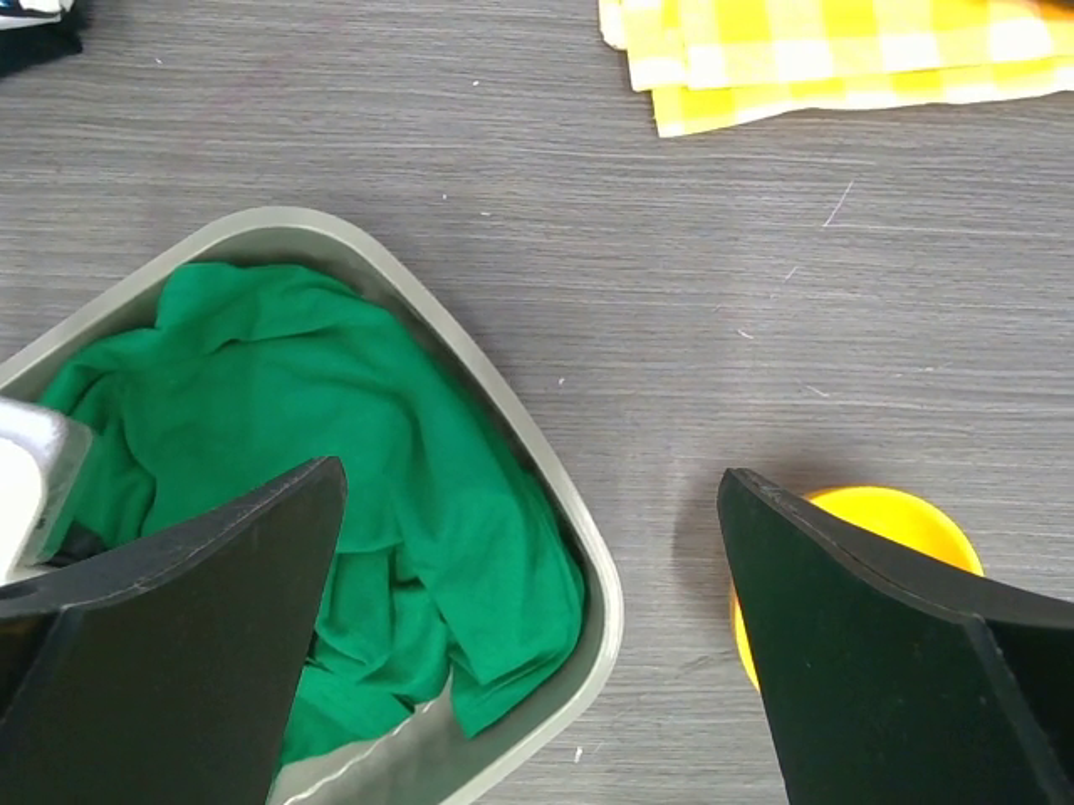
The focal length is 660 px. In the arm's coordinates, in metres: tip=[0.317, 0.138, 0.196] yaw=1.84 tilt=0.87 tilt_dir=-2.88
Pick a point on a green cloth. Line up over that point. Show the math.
Green cloth: at (265, 369)
Spot straight below the gripper: (530, 440)
Gap right in the picture ~ -0.122 m
Gap up in the picture ~ 0.031 m
Picture right, in the arm's axes = (cos(yaw), sin(yaw)) = (cos(1.84), sin(1.84)) = (-0.266, 0.964)
Picture up, in the arm's axes = (-sin(yaw), cos(yaw)) = (-0.964, -0.266)
Move = gap right * picture right + gap up * picture up = -0.122 * (-0.266, 0.964) + 0.031 * (-0.964, -0.266) = (0.003, -0.126) m
New position = tip + move = (0.317, 0.138) + (0.003, -0.126) = (0.320, 0.012) m
Distance to move = sqrt(0.003**2 + (-0.126)**2) = 0.126 m
Lined up already (within 0.02 m)? 0.126 >= 0.02, so no
